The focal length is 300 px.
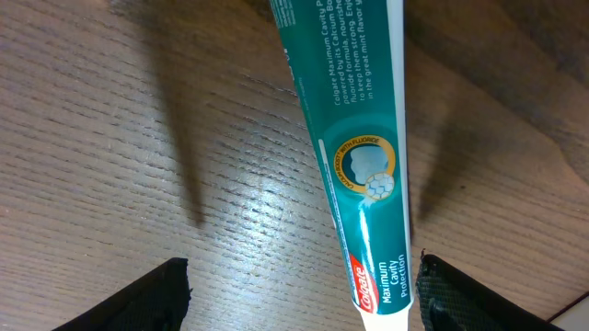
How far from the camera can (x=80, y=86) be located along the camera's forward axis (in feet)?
0.266

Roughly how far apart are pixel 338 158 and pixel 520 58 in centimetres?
5.8

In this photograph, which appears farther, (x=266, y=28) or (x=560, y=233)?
(x=560, y=233)

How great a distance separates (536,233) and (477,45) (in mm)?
80

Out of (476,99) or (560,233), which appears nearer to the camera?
(476,99)

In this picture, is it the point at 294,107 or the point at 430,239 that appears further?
the point at 430,239

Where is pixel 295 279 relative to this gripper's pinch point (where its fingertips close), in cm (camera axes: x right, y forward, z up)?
(0.1, 2.6, -1.3)

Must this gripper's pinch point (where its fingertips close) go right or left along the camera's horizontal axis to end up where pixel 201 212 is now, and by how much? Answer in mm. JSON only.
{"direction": "left", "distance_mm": 32}

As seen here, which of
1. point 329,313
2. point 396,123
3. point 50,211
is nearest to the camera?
point 396,123

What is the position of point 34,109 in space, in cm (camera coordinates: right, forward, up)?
(-7.5, 8.4, 1.6)

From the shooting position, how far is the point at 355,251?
0.087m

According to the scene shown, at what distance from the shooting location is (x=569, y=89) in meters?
0.085

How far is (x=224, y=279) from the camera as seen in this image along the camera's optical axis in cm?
12.0

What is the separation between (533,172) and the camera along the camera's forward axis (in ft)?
0.325

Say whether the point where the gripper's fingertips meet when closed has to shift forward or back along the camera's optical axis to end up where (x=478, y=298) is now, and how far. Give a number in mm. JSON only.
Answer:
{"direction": "back", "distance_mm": 23}

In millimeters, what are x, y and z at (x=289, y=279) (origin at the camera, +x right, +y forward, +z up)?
(-3, 121, -46)

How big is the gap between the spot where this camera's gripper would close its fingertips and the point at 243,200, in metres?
0.028

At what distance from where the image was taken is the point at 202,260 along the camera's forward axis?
115 millimetres

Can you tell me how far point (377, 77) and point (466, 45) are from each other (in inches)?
1.28

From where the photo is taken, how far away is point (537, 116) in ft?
0.291

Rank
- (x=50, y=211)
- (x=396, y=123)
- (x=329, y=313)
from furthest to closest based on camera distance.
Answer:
(x=329, y=313), (x=50, y=211), (x=396, y=123)

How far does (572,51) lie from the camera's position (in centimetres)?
8.0

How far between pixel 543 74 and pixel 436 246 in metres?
0.068

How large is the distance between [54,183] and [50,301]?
2.52 inches

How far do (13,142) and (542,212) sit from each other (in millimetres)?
178

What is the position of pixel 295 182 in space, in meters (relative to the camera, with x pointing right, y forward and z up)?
(0.000, 0.098, -0.005)

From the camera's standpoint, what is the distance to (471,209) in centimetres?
10.6
